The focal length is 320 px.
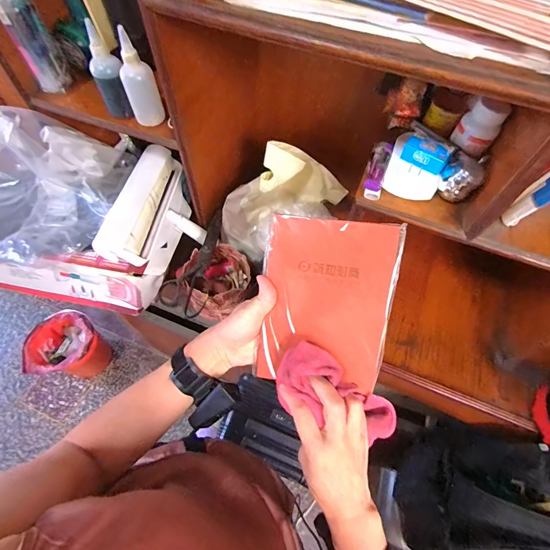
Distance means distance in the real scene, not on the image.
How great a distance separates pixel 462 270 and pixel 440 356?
20.6cm

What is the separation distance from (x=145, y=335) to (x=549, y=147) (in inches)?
66.63

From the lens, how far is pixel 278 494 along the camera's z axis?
478 millimetres

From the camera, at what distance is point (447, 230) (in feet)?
1.365

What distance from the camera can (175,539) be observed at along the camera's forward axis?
239 mm

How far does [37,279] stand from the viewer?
0.587 m

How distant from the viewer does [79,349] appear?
1.325 m

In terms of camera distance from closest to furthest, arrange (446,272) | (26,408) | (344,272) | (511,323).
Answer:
(344,272)
(511,323)
(446,272)
(26,408)

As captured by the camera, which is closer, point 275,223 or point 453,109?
point 275,223

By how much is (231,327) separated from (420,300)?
42.5 cm

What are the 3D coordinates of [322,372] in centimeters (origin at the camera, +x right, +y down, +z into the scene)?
(5.3, 11.0, 35.9)

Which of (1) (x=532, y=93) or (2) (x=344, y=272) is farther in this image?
(2) (x=344, y=272)

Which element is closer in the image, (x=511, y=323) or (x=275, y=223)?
(x=275, y=223)

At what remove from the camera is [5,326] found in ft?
5.319

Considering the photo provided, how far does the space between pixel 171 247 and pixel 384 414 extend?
17.84 inches

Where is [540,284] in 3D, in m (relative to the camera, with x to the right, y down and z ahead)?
(0.499, 0.017, 0.601)

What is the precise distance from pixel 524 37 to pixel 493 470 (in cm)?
70.5

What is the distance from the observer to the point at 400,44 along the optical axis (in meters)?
0.287

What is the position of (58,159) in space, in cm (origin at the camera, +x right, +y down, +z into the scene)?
(-39.8, -21.1, 58.7)

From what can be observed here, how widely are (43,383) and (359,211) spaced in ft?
5.489

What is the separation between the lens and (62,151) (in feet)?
1.900

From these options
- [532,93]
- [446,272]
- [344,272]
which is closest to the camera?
[532,93]

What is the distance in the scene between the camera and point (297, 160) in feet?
1.855
